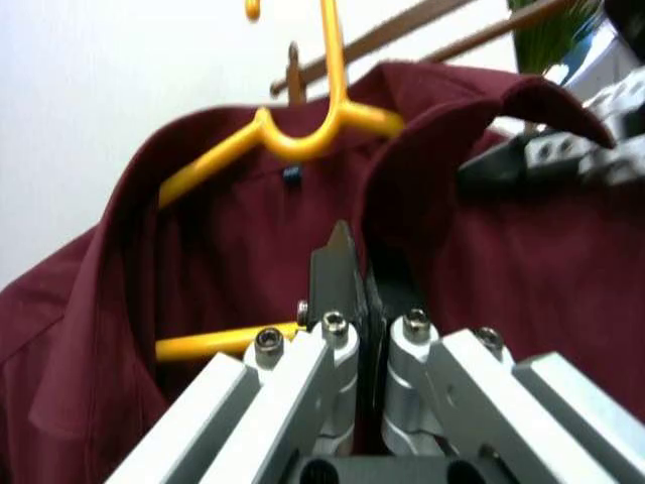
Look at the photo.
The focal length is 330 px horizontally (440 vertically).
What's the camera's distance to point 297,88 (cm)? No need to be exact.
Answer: Roughly 85 centimetres.
